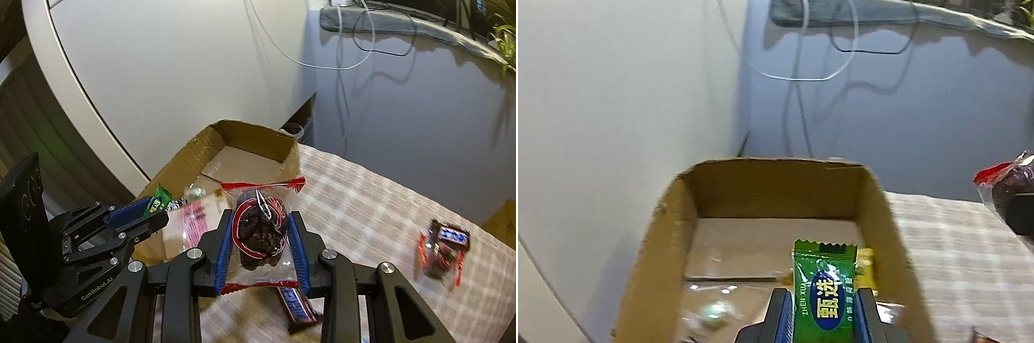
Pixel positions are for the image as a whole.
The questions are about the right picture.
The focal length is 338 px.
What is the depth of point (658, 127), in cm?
29.6
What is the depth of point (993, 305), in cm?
25.9
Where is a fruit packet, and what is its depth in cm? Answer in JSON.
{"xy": [1021, 183], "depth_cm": 13.7}
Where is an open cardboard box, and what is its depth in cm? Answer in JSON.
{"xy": [665, 232], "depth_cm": 23.4}
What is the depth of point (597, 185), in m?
0.201
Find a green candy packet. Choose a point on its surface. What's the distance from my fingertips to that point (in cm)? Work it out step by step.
Where the fingertips would meet: at (821, 300), depth: about 13.1 cm
Green candy packet: at (824, 297), depth: about 11.8 cm
Forward = object depth - fingertip depth = 11.8 - 13.1 = -1.3 cm
Right of the fingertips: about 0.1 cm
Down from the fingertips: about -0.4 cm
Straight-line distance = sqrt(forward^2 + right^2 + down^2) = sqrt((-1.3)^2 + 0.1^2 + (-0.4)^2) = 1.4 cm
